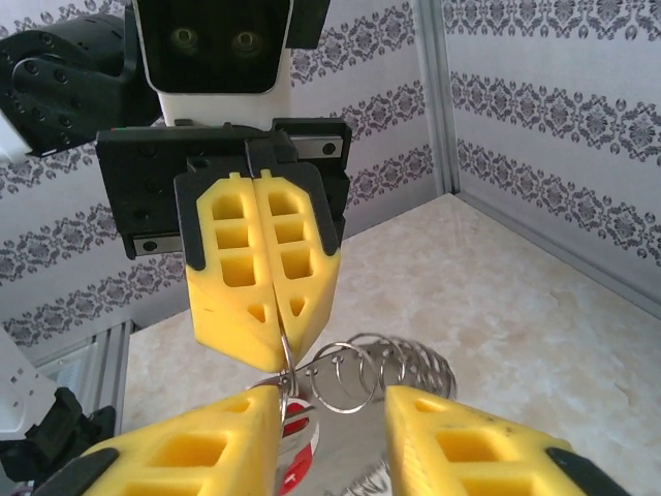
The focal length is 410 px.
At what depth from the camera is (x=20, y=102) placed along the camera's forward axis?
20.8cm

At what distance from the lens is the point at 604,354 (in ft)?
1.582

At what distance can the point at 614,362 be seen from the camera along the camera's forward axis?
471 mm

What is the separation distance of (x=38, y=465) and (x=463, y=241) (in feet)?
2.235

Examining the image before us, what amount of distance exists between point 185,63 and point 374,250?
2.155ft

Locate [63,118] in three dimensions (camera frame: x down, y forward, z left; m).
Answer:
(-0.070, 0.209, 0.139)

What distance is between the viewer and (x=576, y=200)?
23.77 inches

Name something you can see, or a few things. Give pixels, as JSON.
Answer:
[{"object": "red key", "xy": [295, 436]}]

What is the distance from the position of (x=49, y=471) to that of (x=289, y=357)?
0.519m

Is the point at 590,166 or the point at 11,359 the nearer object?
the point at 11,359

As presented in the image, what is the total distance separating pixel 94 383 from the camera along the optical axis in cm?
68.1

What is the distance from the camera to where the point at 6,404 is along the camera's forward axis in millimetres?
411

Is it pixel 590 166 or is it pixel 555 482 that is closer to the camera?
pixel 555 482

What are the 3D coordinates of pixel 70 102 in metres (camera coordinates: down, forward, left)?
(-0.076, 0.204, 0.132)

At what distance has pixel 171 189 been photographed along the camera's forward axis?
16.0 centimetres

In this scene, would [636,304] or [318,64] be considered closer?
[636,304]

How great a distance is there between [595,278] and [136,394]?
71.9 cm

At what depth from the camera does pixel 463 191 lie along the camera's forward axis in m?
0.884
